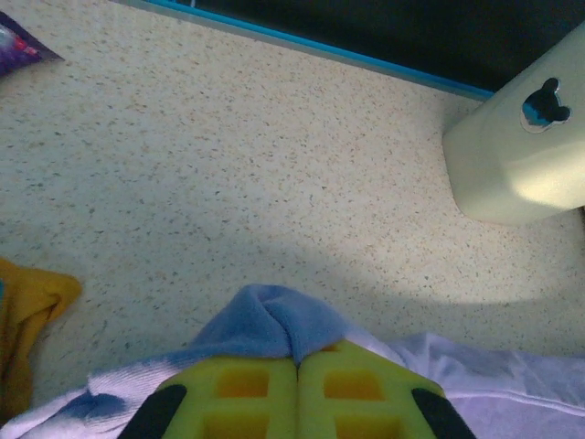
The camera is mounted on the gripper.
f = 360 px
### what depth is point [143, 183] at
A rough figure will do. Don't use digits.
Twenty-seven centimetres.

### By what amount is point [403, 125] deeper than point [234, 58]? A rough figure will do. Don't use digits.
Six centimetres.

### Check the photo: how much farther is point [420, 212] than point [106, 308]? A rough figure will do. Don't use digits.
Fourteen centimetres.

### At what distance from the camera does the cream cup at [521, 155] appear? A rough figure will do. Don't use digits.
Thirty-four centimetres.

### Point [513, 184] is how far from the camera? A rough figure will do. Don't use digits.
Thirty-five centimetres.

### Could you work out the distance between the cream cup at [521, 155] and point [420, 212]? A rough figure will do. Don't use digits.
Eleven centimetres.

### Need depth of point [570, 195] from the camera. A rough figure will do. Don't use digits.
Thirty-four centimetres.

